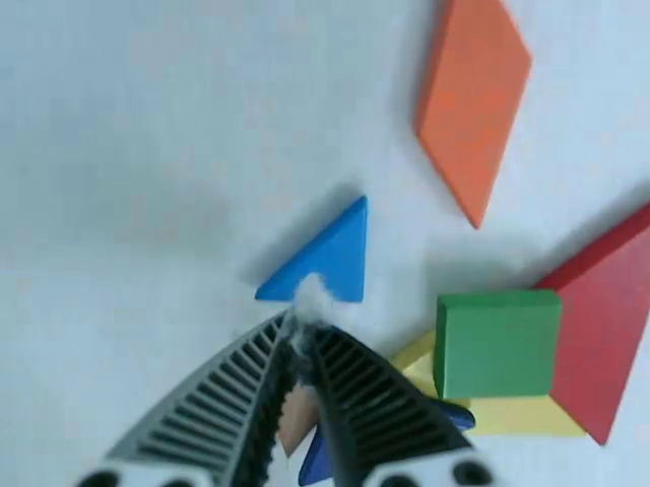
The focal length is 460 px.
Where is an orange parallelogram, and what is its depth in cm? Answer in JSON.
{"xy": [474, 101], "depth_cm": 12.4}
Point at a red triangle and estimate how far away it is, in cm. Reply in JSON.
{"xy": [601, 325], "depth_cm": 14.5}
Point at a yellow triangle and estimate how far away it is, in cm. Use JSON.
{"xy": [508, 414], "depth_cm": 15.8}
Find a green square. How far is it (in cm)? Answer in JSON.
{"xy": [497, 344], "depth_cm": 13.7}
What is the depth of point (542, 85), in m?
0.12
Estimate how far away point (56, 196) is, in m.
0.14
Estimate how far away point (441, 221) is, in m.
0.14
